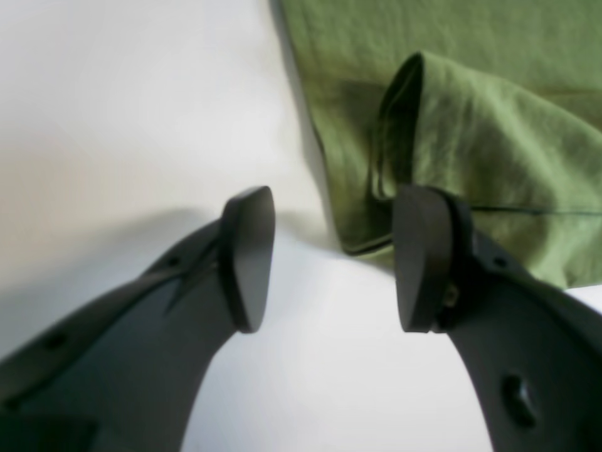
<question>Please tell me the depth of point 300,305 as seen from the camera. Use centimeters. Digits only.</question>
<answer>15</answer>
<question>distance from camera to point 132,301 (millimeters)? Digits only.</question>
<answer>66</answer>
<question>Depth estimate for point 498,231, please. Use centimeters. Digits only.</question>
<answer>15</answer>
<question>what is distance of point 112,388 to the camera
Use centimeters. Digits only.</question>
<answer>6</answer>
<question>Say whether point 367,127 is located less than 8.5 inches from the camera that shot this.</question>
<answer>Yes.</answer>
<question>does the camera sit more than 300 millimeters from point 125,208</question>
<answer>No.</answer>
